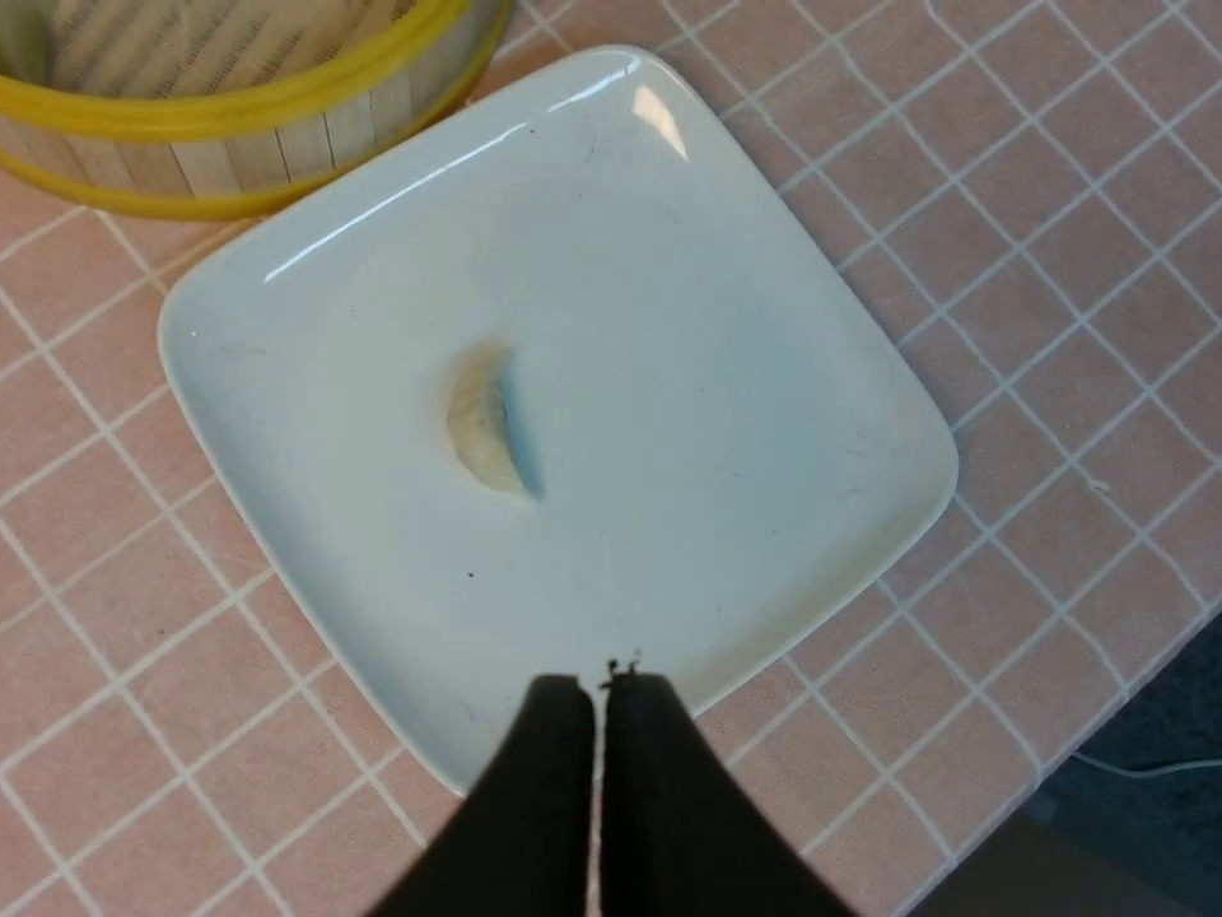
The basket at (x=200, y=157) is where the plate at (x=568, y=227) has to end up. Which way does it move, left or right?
Left.
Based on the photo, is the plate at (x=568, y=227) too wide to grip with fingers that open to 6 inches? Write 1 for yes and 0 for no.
1
